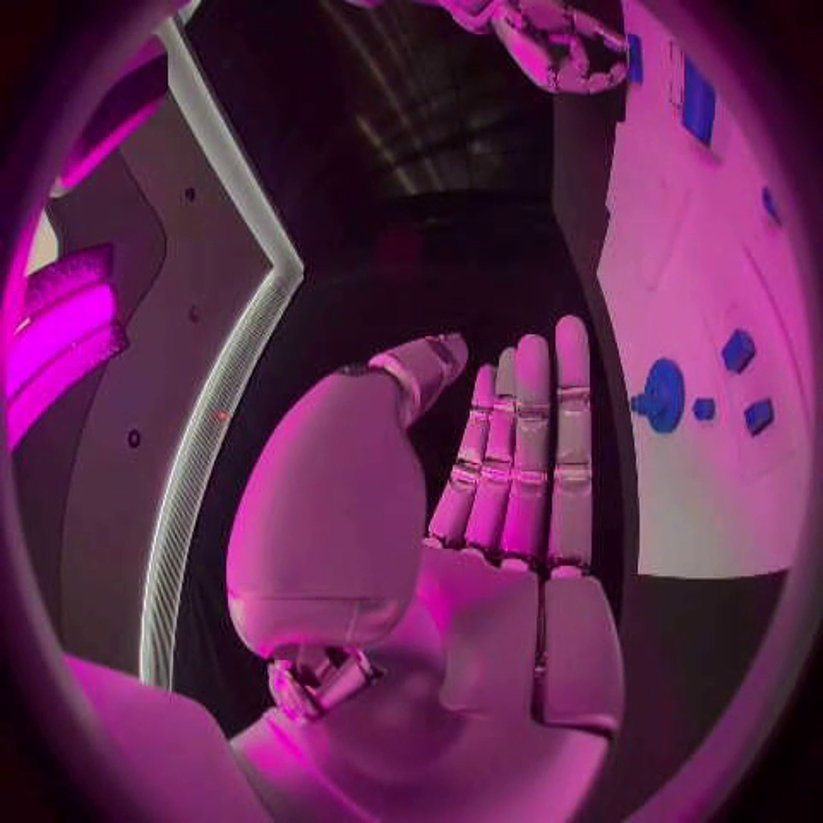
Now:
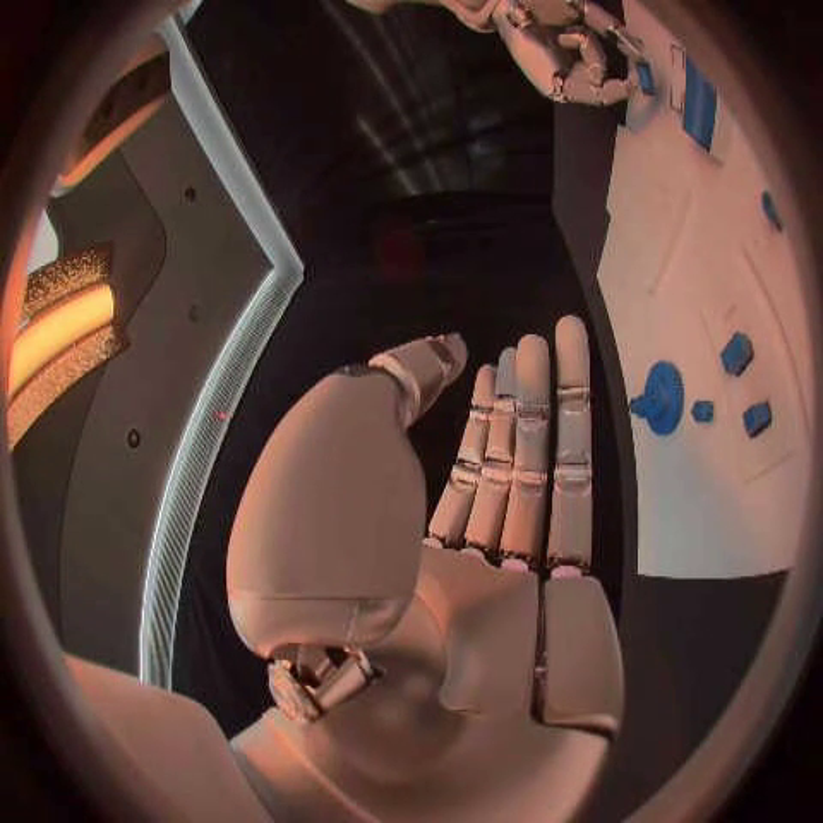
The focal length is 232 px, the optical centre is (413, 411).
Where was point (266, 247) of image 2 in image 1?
[266, 247]
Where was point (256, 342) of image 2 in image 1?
[256, 342]
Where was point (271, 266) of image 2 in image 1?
[271, 266]
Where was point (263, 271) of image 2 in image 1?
[263, 271]
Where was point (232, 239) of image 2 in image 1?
[232, 239]
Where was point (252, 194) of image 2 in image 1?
[252, 194]
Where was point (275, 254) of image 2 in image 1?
[275, 254]
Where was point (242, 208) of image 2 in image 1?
[242, 208]
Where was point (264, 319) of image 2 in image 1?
[264, 319]
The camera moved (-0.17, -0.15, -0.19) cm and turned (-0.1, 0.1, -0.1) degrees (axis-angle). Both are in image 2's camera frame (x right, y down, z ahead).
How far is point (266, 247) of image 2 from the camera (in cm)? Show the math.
Match in image 1: (266, 247)
Lens distortion: too large to triangulate
Estimated depth ~ 136.9 cm
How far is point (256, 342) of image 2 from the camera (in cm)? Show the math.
Match in image 1: (256, 342)
Lens distortion: too large to triangulate
Estimated depth ~ 139.4 cm
